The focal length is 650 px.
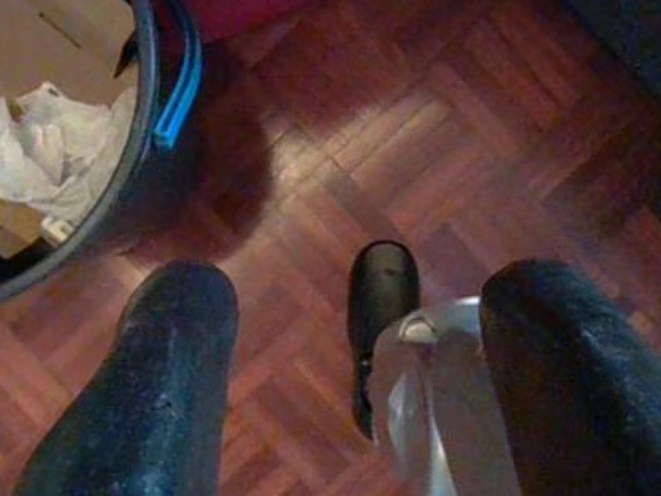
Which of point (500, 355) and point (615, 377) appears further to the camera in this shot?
point (500, 355)

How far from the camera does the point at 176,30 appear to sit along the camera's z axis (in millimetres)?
444

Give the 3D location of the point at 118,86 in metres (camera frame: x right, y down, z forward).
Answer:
(-0.172, -0.130, 0.512)

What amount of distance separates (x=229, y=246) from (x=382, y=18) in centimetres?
27.4

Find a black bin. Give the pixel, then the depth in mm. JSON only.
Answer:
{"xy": [145, 148], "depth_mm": 369}

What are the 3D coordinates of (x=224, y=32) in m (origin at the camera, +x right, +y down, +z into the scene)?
(-0.101, -0.203, 0.603)

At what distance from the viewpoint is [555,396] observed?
0.258 feet

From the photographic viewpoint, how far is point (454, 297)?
2.121ft

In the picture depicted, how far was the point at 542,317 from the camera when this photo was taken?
0.275 feet

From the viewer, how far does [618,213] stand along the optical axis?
0.639 meters

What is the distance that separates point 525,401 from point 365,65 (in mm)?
586

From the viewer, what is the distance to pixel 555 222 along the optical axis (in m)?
0.641

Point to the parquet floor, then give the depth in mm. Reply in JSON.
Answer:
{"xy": [436, 114], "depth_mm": 640}

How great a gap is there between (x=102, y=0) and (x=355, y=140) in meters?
0.273

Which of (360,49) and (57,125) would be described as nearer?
(57,125)

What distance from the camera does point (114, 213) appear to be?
38.6 cm

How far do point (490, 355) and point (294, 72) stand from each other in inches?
22.60

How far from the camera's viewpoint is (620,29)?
0.575 meters

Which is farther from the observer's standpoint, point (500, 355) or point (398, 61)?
point (398, 61)
